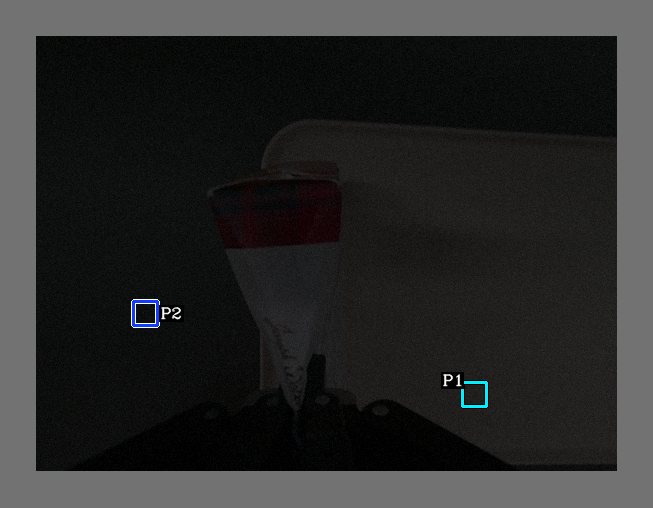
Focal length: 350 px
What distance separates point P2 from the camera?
It's roughly 266mm from the lens.

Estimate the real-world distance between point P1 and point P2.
~273mm

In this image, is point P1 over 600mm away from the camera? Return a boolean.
false

